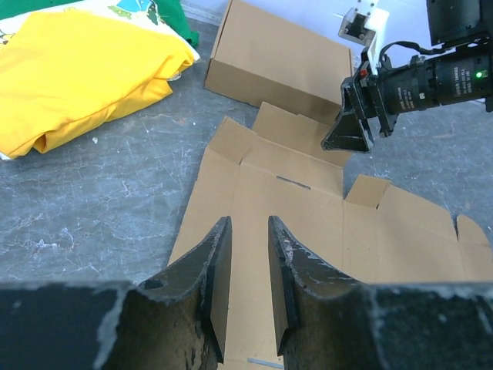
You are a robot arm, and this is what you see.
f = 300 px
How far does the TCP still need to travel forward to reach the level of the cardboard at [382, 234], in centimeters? Roughly 16.7 cm
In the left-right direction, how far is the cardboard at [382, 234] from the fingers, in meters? Right by 0.218 m
